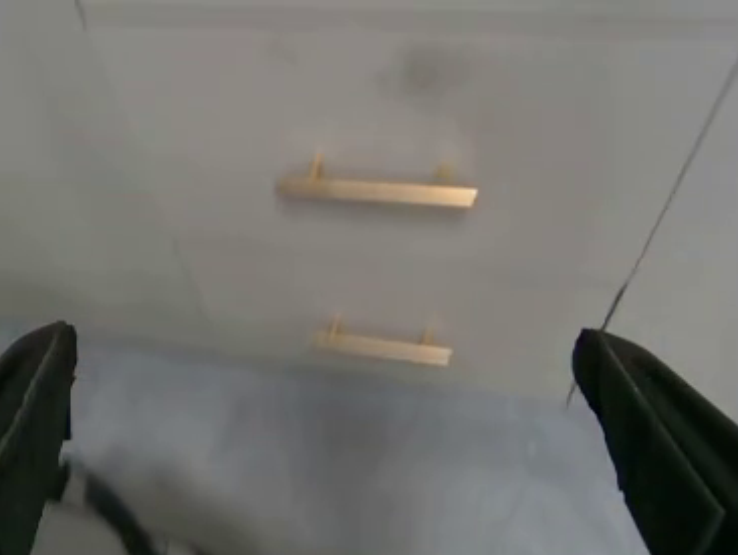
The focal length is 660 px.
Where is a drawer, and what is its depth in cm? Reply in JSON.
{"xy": [559, 107], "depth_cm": 39.7}
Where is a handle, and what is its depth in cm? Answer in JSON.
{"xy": [309, 188], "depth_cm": 49.8}
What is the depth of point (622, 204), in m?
0.451
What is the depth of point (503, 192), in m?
0.466
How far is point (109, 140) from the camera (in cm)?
51.6
